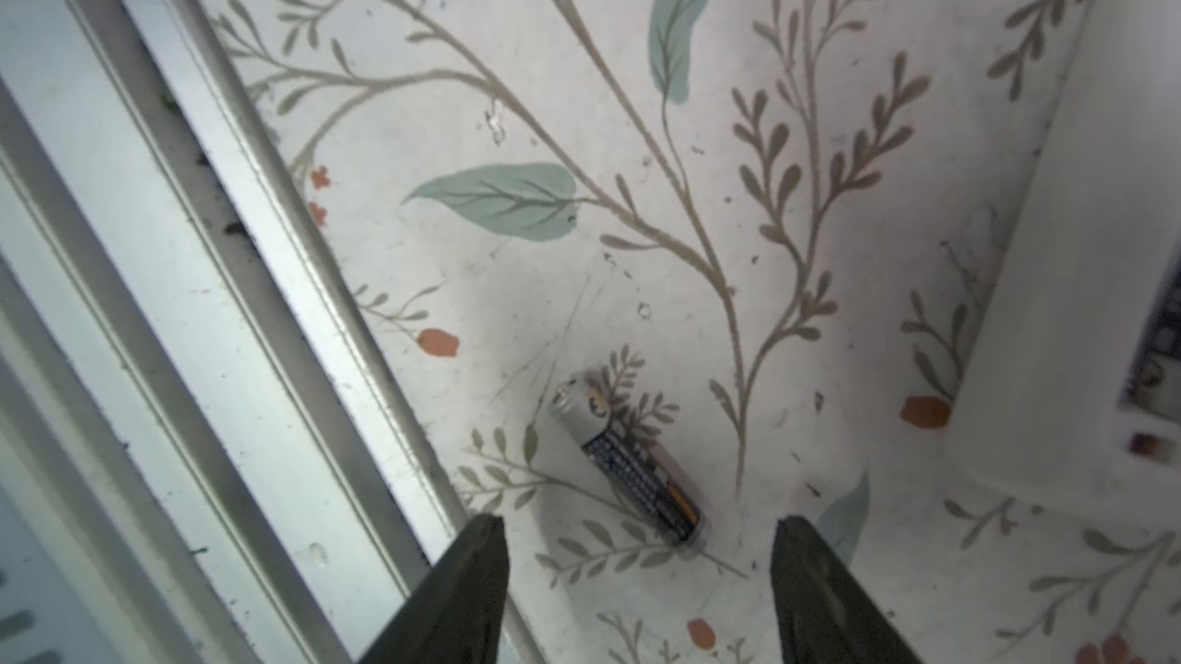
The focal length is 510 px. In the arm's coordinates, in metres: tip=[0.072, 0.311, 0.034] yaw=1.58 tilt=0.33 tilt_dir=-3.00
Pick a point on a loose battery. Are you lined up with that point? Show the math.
Loose battery: pixel (630, 468)
Spot straight below the gripper: (638, 496)
Error right in the picture: about -0.002 m
Error up in the picture: about 0.006 m
Picture right, in the arm's axes = (cos(yaw), sin(yaw)) = (cos(1.58), sin(1.58)) = (-0.009, 1.000)
Picture up, in the arm's axes = (-sin(yaw), cos(yaw)) = (-1.000, -0.009)
Move = error right * picture right + error up * picture up = -0.002 * (-0.009, 1.000) + 0.006 * (-1.000, -0.009) = (-0.006, -0.002) m
New position = tip + move = (0.072, 0.311) + (-0.006, -0.002) = (0.066, 0.309) m
Length of the move = sqrt((-0.006)^2 + (-0.002)^2) = 0.006 m
Lined up (within 0.02 m)? 0.006 < 0.02, so yes
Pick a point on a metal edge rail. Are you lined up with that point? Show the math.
Metal edge rail: pixel (196, 209)
Spot straight below the gripper: (638, 496)
Error right in the picture: about -0.090 m
Error up in the picture: about 0.058 m
Picture right, in the arm's axes = (cos(yaw), sin(yaw)) = (cos(1.58), sin(1.58)) = (-0.009, 1.000)
Picture up, in the arm's axes = (-sin(yaw), cos(yaw)) = (-1.000, -0.009)
Move = error right * picture right + error up * picture up = -0.090 * (-0.009, 1.000) + 0.058 * (-1.000, -0.009) = (-0.057, -0.091) m
New position = tip + move = (0.072, 0.311) + (-0.057, -0.091) = (0.015, 0.220) m
Length of the move = sqrt((-0.057)^2 + (-0.091)^2) = 0.107 m
Lined up (within 0.02 m)? 0.107 >= 0.02, so no
